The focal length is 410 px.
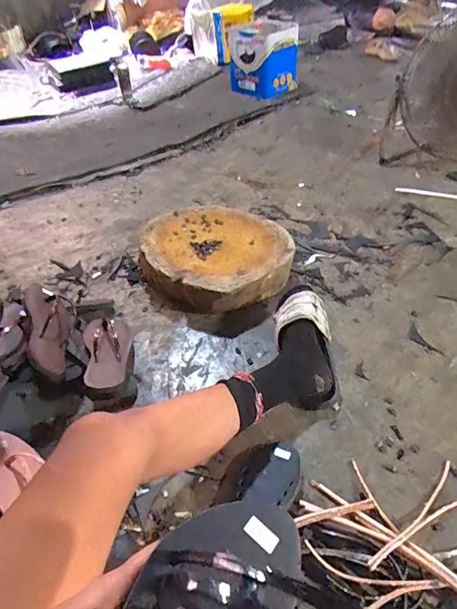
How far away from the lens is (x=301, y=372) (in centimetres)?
71.2

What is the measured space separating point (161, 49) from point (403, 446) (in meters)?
2.359

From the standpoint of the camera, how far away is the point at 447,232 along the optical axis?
1107 mm

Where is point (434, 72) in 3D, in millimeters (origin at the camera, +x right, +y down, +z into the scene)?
(623, -702, 1249)

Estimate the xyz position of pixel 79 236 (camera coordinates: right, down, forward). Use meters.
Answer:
(-0.402, -0.184, 1.114)

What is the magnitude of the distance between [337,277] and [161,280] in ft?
1.389

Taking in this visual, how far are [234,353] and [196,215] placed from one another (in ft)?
1.312

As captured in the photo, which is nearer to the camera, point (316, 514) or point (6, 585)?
point (6, 585)

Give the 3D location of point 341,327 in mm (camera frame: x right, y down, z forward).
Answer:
(237, 49, 868)

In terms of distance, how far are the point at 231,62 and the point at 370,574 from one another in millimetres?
2143

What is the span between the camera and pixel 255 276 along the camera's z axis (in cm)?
87.0

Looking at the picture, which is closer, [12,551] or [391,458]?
[12,551]

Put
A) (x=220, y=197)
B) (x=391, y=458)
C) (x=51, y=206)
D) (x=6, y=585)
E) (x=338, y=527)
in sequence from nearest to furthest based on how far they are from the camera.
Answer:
(x=6, y=585)
(x=338, y=527)
(x=391, y=458)
(x=51, y=206)
(x=220, y=197)

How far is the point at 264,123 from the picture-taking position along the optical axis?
5.510 ft

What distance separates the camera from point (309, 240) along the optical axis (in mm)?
1139

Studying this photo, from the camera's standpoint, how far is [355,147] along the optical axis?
4.886 feet

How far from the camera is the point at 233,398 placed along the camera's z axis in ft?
2.044

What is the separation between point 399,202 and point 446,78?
404mm

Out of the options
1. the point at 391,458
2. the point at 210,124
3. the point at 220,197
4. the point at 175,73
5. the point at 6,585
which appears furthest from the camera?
the point at 175,73

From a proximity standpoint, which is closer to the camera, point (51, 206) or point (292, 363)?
point (292, 363)

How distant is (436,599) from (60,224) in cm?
113.2

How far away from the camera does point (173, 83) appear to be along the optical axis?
220.5 centimetres

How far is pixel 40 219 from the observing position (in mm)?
1147
